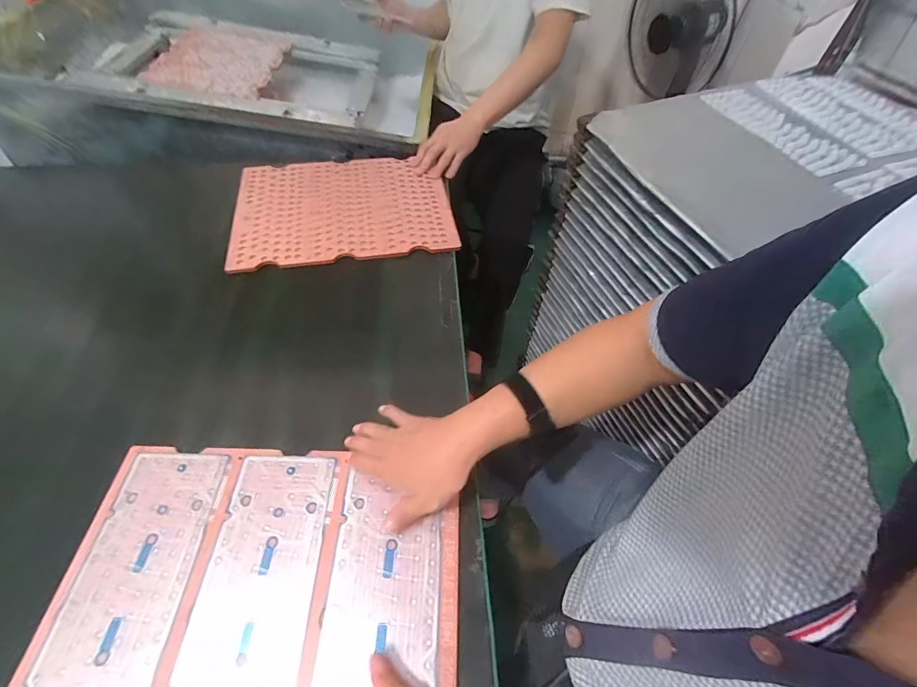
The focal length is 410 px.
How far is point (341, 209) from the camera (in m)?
0.747
